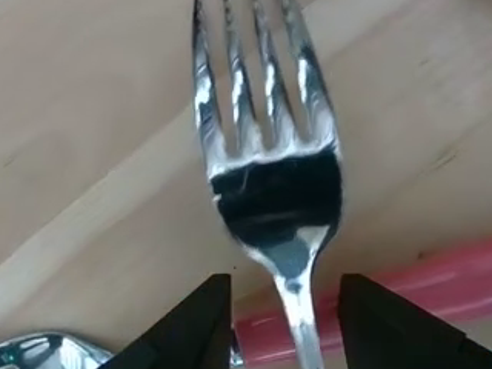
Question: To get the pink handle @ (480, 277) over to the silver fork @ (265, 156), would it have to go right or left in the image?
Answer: left

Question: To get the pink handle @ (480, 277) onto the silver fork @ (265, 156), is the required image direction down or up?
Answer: up

